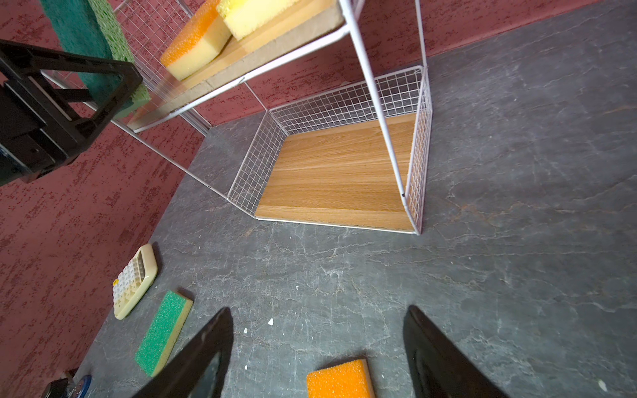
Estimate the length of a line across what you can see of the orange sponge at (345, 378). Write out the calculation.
Physical size ≈ 7.0 cm
Opposite edges: (307, 378), (370, 378)
Apparent size = 370 - 307 = 63 px
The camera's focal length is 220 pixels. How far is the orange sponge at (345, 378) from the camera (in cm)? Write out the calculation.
Distance = focal length · physical size / apparent size = 220 · 7.0 / 63 = 24.4 cm
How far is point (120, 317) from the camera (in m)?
0.50
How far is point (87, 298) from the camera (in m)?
0.57
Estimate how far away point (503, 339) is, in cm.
20.4
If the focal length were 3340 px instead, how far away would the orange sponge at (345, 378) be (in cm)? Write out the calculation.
Distance = focal length · physical size / apparent size = 3340 · 7.0 / 63 = 371.1 cm
